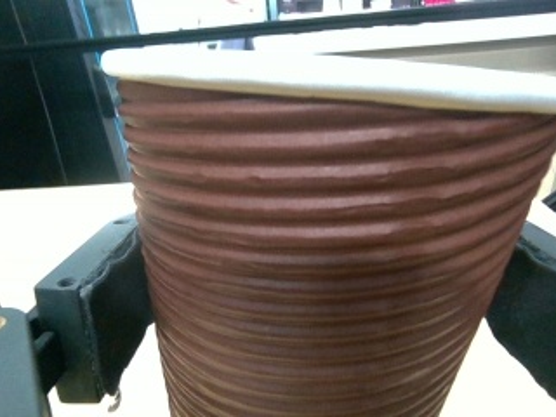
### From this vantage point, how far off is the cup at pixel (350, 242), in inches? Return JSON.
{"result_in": 2.1}

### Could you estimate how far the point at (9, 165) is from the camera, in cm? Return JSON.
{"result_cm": 132.9}

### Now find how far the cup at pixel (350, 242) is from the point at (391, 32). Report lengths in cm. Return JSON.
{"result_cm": 150.5}

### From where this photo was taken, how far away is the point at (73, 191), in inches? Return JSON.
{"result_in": 16.9}

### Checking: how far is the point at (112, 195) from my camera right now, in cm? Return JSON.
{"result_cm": 40.8}

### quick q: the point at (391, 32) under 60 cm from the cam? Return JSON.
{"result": false}

